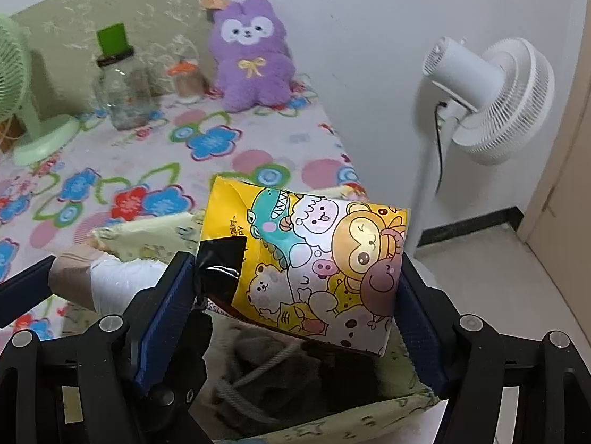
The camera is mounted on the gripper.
Query: If the white fan and the yellow cartoon pouch swapped places, on which side of the white fan would the yellow cartoon pouch then be in the image, left or right?
Result: right
Query: Would the white fan need a longer hook than the yellow cartoon pouch to pull it in to the camera?
Result: yes
Query: If the yellow cartoon pouch started tipping sideways toward the white fan, which side of the yellow cartoon pouch, left or right as the camera sees it, would need a brace?
Result: right
Query: To make 'the yellow cartoon pouch is ___ the camera than the purple plush toy' false, which would you put in the blank, farther from or closer to?
Result: farther from
Query: In top-left-origin pixel coordinates, would checking whether the y of the purple plush toy exceeds the y of the yellow cartoon pouch return true?
Result: no
